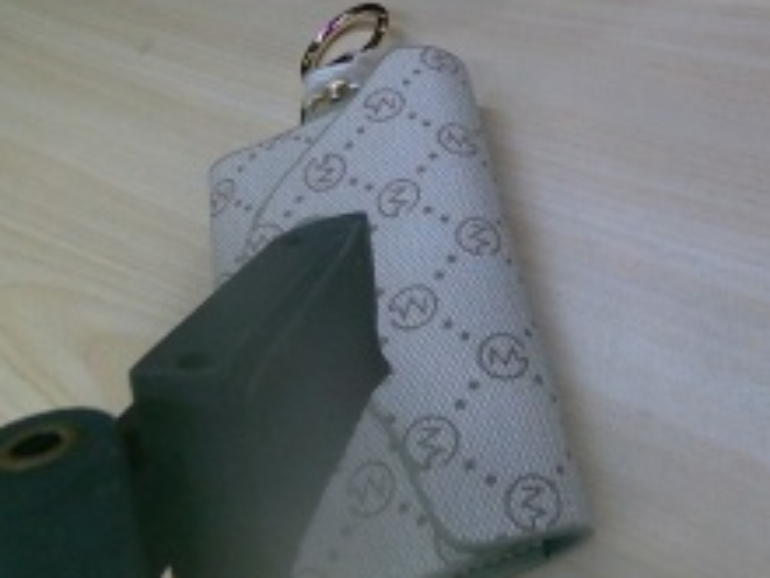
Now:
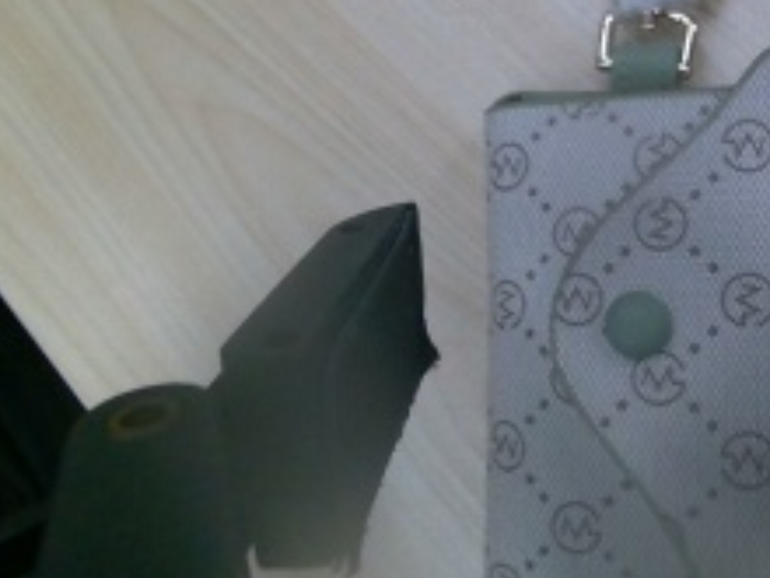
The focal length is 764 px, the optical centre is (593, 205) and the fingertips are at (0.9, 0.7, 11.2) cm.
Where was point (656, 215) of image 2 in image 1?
[320, 167]
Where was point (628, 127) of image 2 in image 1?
[306, 138]
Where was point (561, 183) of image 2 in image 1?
[258, 187]
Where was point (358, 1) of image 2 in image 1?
[127, 171]
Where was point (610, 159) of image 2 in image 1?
[293, 158]
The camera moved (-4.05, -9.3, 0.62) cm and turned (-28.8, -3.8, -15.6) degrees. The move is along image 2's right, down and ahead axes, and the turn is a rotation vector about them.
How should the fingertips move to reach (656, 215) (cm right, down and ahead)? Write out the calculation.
Match in image 1: (320, 167)
Lens distortion: small
With the camera's turn undone = (320, 167) rotated by (28.8, 3.8, 15.6) degrees = (411, -340)
Disparity in y = -340 - 215 = -555 px
Pixels from centre = -340 - 205 = -545 px
Depth = (focal length × move down - pixels from centre × move ahead) / disparity = (764 × (-9.3) - (-545) × 0.62) / (-555) = (-7105.2 - (-337.9)) / (-555) = -6767.3 / (-555) = 12.2 cm
Right of the camera = (x - centre x) × depth / focal length = (656 - 593) × 12.2 / 764 = 1.0 cm
Down from the camera = (y - centre y) × depth / focal length = (215 - 205) × 12.2 / 764 = 0.2 cm
From the fingertips = (right, down, depth) - fingertips = (1.0, 0.2, 12.2) - (0.9, 0.7, 11.2) = (0.1, -0.5, 1.0) cm
Between the fingers? maybe
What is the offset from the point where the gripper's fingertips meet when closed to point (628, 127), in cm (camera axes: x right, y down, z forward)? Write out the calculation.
Match in image 1: (306, 138)
Lens distortion: small
With the camera's turn undone = (306, 138) rotated by (28.8, 3.8, 15.6) degrees = (399, -386)
Disparity in y = -386 - 127 = -513 px
Pixels from centre = -386 - 205 = -591 px
Depth = (focal length × move down - pixels from centre × move ahead) / disparity = (764 × (-9.3) - (-591) × 0.62) / (-513) = (-7105.2 - (-366.42)) / (-513) = -6738.78 / (-513) = 13.1 cm
Right of the camera = (x - centre x) × depth / focal length = (628 - 593) × 13.1 / 764 = 0.6 cm
Down from the camera = (y - centre y) × depth / focal length = (127 - 205) × 13.1 / 764 = -1.3 cm
From the fingertips = (right, down, depth) - fingertips = (0.6, -1.3, 13.1) - (0.9, 0.7, 11.2) = (-0.3, -2.0, 1.9) cm
Between the fingers? no
